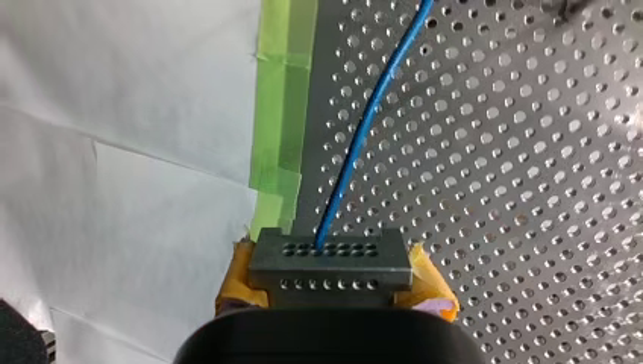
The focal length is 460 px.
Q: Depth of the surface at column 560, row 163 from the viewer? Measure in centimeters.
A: Close to 35.5 cm.
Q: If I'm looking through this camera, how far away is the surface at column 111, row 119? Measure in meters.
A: Approximately 0.480 m.
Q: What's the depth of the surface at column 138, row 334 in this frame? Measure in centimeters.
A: Depth: 54.9 cm.
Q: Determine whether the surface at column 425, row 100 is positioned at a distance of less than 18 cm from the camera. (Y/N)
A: N
